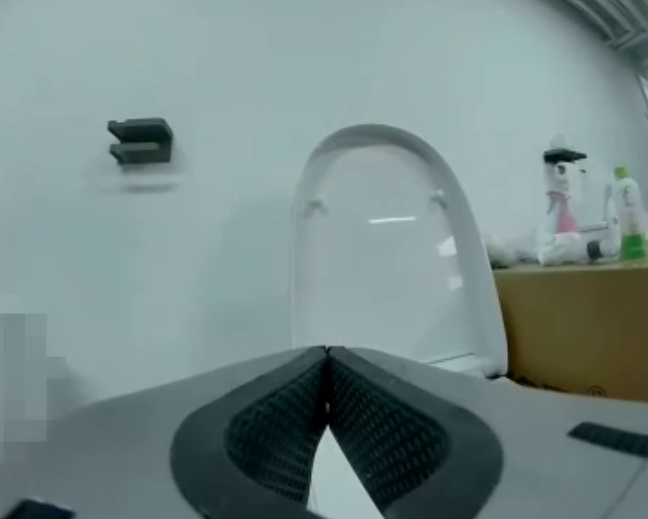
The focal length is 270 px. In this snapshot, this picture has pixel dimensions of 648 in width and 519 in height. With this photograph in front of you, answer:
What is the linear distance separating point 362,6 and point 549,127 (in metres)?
1.189

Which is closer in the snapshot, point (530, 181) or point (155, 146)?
point (155, 146)

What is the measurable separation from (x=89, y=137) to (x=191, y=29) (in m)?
0.546

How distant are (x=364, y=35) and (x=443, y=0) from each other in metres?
0.683

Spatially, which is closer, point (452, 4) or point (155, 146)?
point (155, 146)

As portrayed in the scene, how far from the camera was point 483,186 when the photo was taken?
0.983m

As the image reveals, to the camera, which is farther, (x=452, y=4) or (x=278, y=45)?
(x=452, y=4)

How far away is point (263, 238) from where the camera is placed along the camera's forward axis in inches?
31.04

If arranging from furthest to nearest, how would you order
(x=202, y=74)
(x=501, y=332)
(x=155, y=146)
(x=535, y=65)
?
(x=535, y=65) → (x=202, y=74) → (x=155, y=146) → (x=501, y=332)

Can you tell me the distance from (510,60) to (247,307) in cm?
178.7

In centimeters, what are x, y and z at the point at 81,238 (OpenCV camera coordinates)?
(-73.8, -3.7, 66.8)

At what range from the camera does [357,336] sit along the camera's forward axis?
0.499 m

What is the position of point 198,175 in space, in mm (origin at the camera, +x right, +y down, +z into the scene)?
(-380, -245, 749)

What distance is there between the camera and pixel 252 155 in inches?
30.86

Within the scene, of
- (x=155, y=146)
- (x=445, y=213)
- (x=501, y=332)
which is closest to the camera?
(x=501, y=332)

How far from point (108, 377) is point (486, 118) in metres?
1.733

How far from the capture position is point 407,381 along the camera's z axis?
0.280ft

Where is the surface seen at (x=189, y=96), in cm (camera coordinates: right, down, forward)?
(-44.8, -52.4, 73.7)

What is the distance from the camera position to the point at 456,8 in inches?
40.04

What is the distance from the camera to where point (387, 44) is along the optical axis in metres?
0.905

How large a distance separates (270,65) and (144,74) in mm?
452

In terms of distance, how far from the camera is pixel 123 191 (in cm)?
69.8

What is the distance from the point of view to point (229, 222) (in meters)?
0.768
